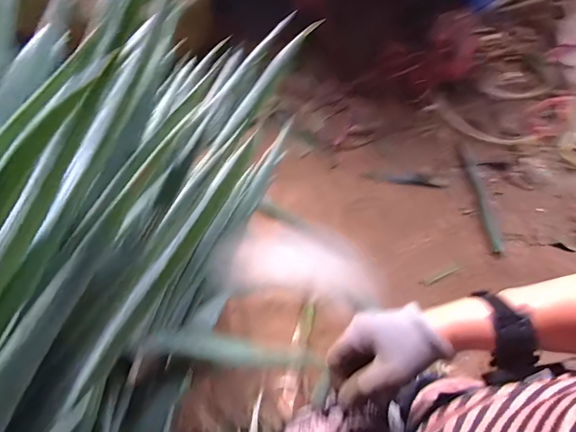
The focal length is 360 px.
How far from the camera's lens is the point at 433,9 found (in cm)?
95.1

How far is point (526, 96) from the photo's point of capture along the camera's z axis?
98.6 cm

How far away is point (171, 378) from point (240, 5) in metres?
1.133

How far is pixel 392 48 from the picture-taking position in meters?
1.071

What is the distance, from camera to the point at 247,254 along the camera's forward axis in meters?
0.844

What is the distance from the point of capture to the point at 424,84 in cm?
104.8

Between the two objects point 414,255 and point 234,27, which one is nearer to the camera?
point 414,255

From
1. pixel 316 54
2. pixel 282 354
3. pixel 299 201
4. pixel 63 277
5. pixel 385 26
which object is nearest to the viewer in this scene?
pixel 63 277

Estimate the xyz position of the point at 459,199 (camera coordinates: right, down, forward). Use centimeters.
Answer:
(42.3, -4.5, 89.6)

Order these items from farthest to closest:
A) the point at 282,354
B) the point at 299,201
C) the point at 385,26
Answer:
the point at 385,26 > the point at 299,201 > the point at 282,354

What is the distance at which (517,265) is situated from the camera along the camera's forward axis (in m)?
0.840

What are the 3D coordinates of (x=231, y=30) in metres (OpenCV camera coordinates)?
(-0.192, -0.631, 1.195)

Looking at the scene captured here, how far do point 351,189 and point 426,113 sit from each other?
12.12 inches

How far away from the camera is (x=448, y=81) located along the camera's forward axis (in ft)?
3.273

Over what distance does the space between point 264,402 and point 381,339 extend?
0.494 metres

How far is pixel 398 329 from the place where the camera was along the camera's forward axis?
1.202ft

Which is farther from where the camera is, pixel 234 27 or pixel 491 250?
pixel 234 27

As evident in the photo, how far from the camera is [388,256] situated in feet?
2.793

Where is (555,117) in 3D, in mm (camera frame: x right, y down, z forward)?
(719, -269, 962)

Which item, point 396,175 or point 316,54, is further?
point 316,54

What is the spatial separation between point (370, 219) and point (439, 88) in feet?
1.539

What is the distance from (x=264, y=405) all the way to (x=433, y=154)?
0.700 metres

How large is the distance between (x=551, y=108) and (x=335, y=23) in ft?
2.198
